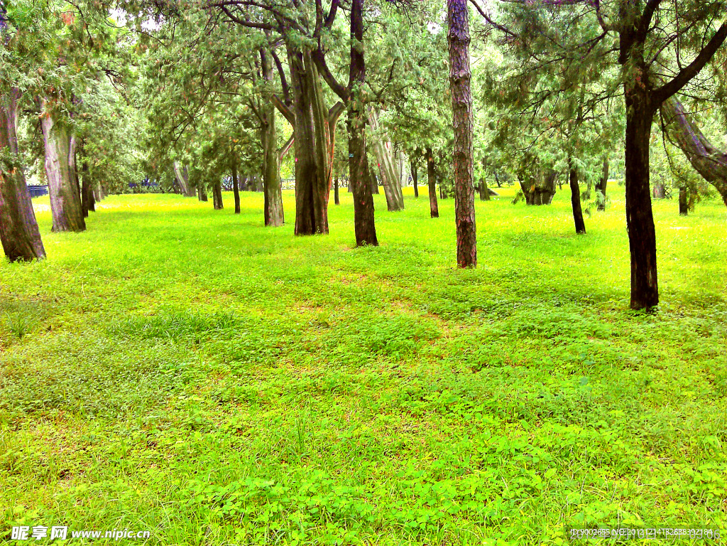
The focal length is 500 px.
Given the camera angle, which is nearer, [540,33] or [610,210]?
[540,33]

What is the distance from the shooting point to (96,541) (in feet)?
10.2

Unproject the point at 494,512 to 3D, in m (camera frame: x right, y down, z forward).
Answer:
(0.84, 1.53, 3.20)

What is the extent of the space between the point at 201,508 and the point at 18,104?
1466 cm

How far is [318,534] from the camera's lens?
3.14 metres

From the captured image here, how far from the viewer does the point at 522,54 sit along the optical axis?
9453 millimetres

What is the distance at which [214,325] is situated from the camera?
7539mm

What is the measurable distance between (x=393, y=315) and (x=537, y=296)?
2.56 metres

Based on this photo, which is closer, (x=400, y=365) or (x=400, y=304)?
(x=400, y=365)

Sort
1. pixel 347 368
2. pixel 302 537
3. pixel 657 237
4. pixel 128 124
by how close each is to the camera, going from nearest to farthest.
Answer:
1. pixel 302 537
2. pixel 347 368
3. pixel 657 237
4. pixel 128 124

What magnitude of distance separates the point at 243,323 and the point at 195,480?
4097 millimetres

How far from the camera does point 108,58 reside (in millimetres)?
18422

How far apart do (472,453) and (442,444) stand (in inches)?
9.6

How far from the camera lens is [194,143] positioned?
2831cm

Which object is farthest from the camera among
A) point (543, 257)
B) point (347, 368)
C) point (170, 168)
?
point (170, 168)

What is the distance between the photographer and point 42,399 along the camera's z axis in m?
5.11

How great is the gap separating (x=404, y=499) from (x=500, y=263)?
8.70 m

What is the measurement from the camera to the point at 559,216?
21.5 meters

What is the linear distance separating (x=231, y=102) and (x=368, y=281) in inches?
543

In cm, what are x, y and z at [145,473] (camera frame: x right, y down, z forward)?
(-167, 153, 382)

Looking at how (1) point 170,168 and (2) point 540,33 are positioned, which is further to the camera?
(1) point 170,168

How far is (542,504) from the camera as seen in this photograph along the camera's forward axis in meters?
3.24

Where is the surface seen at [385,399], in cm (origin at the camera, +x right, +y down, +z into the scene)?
(21, 125, 495)
